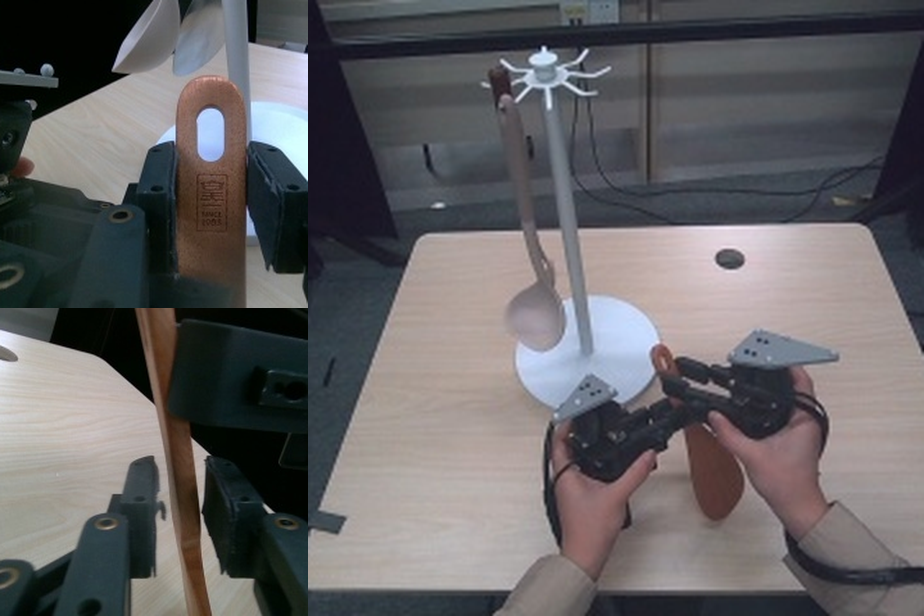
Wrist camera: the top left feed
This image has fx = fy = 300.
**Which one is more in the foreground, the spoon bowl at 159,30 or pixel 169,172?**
The closer one is pixel 169,172.

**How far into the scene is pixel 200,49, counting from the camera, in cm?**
It's 27.5 cm away.

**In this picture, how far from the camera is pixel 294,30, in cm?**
Its depth is about 143.2 cm.

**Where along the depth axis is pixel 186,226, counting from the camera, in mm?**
Depth: 93 mm.

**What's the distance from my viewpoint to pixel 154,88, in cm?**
Roughly 50.4 cm.

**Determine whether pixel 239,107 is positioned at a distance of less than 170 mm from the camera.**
yep

